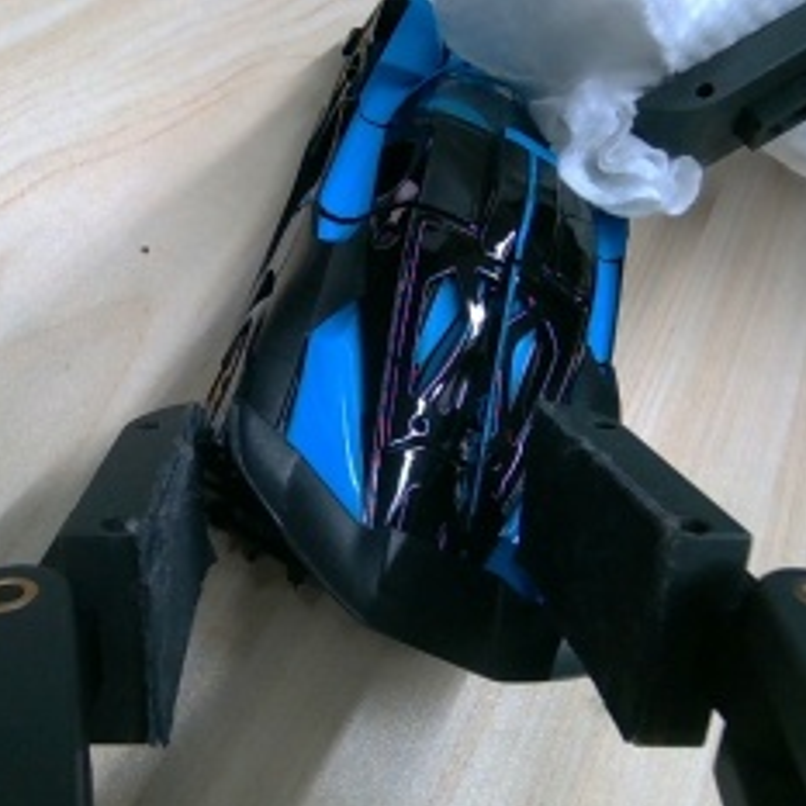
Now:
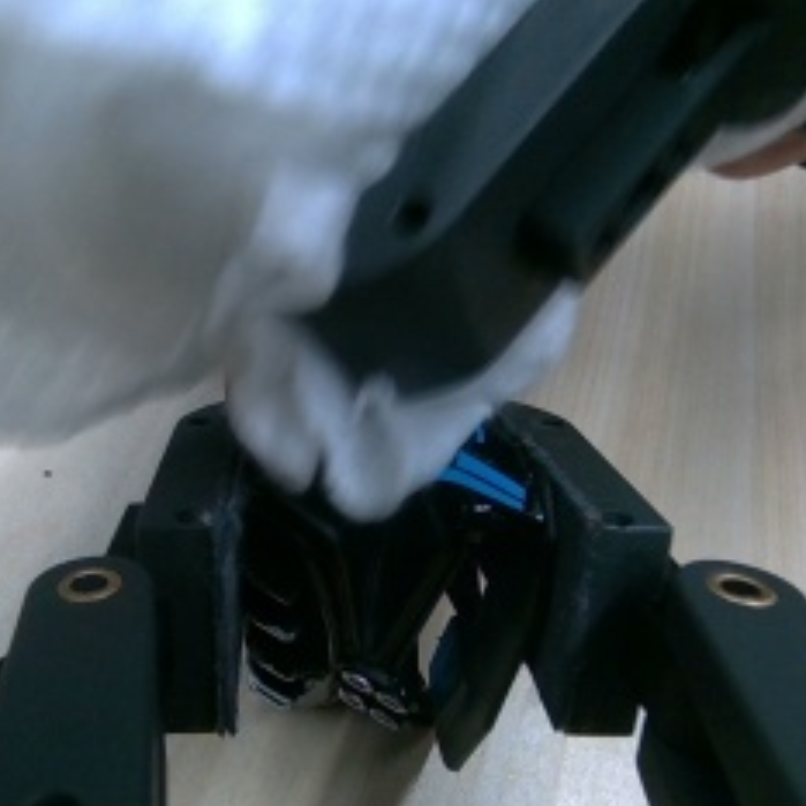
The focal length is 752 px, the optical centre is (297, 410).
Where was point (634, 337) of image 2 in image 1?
[713, 302]
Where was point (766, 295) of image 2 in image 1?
out of view
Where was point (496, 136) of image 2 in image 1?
moved
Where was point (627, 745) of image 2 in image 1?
hidden
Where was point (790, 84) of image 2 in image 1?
on the gripper
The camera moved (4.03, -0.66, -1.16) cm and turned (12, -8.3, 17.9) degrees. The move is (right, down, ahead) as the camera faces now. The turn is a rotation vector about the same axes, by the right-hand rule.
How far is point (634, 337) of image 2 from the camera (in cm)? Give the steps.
Match in image 1: (713, 302)
Lens distortion: small
Corrected for the turn = (713, 302) rotated by (-12, 8.3, -17.9) degrees = (819, 307)
Parallax in x = 819 − 634 = 185 px
Pixels from centre = 819 − 297 = 522 px
Depth = (focal length × move right − pixels from centre × move ahead) / parallax = (752 × 4.03 − 522 × (-1.16)) / 185 = (3030.56 − (-605.52)) / 185 = 3636.08 / 185 = 19.7 cm
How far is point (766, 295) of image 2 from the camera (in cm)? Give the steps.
Match in image 1: out of view, so can't triangulate
Estimated depth ≈ 21.1 cm
